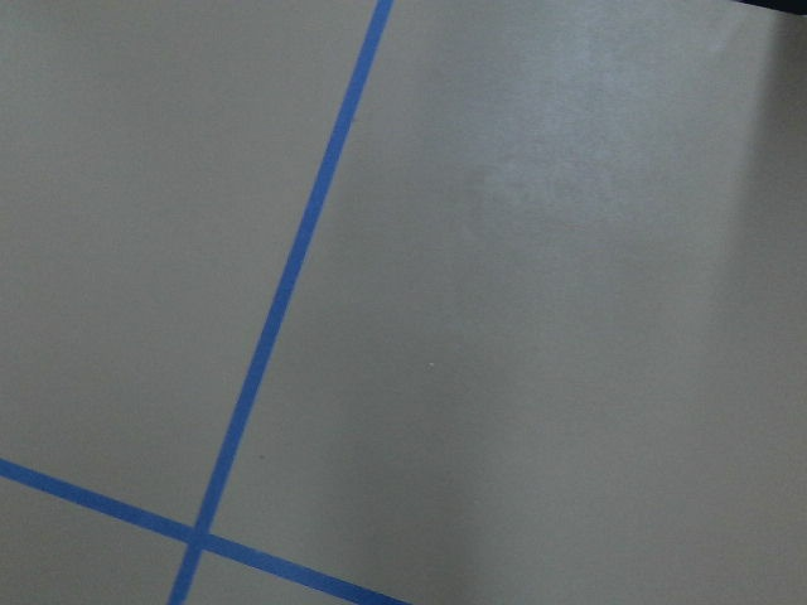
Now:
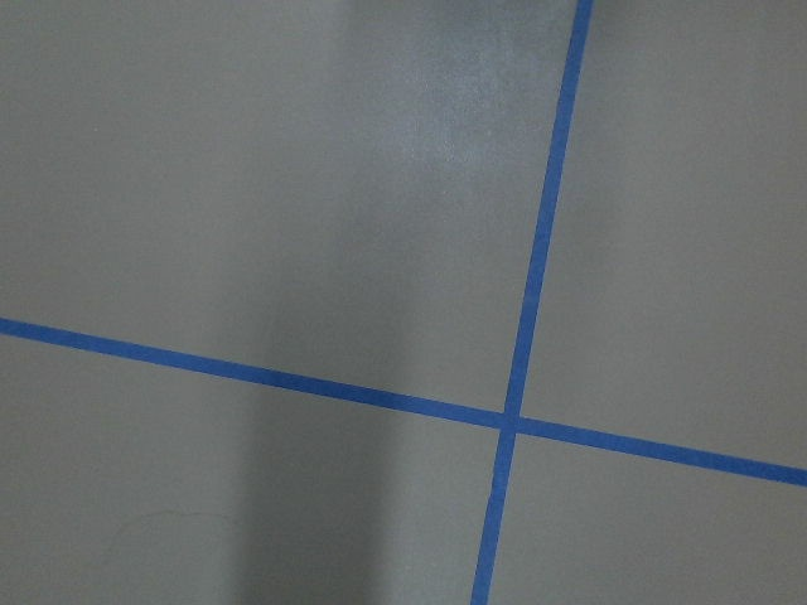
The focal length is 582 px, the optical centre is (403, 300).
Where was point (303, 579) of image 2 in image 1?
out of view
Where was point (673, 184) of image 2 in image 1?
out of view
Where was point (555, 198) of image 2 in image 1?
out of view
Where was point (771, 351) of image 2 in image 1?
out of view
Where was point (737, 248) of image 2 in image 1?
out of view
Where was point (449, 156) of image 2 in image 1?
out of view
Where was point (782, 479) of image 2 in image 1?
out of view
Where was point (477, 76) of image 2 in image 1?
out of view
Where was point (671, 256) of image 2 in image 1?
out of view
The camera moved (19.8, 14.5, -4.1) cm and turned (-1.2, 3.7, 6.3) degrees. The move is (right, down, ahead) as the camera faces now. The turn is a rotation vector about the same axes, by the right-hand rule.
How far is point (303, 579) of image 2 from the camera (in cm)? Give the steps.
In image 1: out of view, so can't triangulate
Depth by eye ~ 35.9 cm
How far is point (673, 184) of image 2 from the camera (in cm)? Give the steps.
In image 1: out of view, so can't triangulate
Depth by eye ~ 36.3 cm
